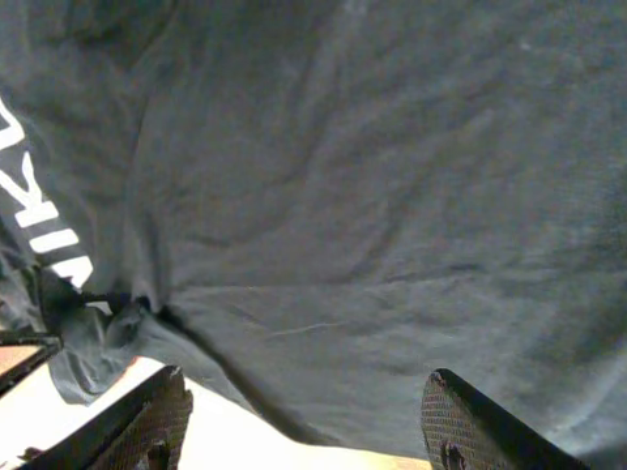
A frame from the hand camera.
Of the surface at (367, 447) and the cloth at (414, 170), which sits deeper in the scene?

surface at (367, 447)

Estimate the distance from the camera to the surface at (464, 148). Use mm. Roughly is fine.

212

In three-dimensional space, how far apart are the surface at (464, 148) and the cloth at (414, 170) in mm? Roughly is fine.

27

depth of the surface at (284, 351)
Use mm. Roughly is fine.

320

